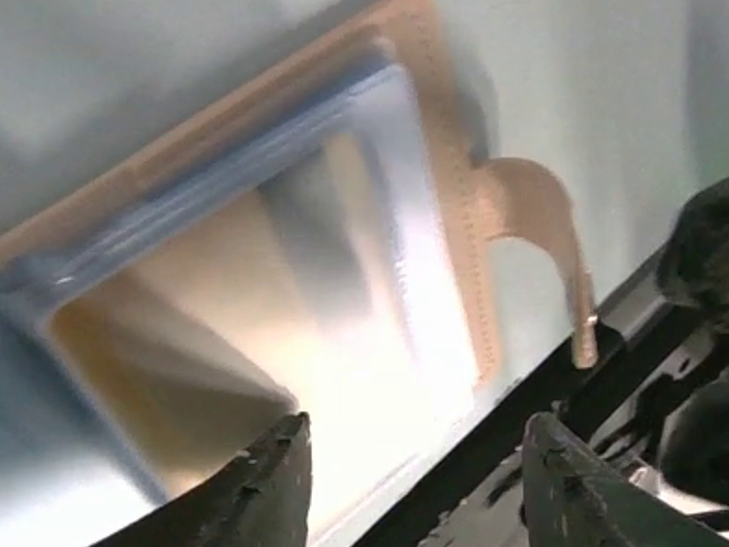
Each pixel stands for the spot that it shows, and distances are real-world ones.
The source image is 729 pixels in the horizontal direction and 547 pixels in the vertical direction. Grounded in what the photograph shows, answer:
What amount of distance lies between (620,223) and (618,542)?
5.55 inches

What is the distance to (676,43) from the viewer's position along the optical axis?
18.8 cm

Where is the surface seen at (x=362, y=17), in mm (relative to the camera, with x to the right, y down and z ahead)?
(0, -41, 132)

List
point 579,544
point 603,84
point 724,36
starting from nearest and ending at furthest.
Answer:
point 579,544
point 603,84
point 724,36

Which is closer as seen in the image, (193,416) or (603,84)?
(193,416)

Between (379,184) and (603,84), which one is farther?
(603,84)

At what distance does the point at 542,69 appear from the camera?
164mm

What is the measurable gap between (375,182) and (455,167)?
0.92 inches

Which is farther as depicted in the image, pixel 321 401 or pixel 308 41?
pixel 321 401

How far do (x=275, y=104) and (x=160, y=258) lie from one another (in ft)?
0.099

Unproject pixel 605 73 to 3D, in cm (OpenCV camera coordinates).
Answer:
(5.4, -4.4, 17.7)

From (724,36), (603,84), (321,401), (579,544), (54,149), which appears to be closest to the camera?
(579,544)

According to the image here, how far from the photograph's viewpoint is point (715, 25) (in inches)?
7.69

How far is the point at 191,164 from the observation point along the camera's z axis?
124 mm

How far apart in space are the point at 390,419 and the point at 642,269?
3.83 inches

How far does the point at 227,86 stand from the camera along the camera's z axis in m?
0.122

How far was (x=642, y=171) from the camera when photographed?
20.5 centimetres

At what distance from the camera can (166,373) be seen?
13.1 cm

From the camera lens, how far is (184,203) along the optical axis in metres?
0.122

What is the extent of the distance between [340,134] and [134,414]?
0.056m

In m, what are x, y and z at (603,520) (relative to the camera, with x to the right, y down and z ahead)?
(0.027, 0.028, 0.088)

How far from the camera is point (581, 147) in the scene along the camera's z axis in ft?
0.603

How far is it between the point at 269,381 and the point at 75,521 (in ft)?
0.131
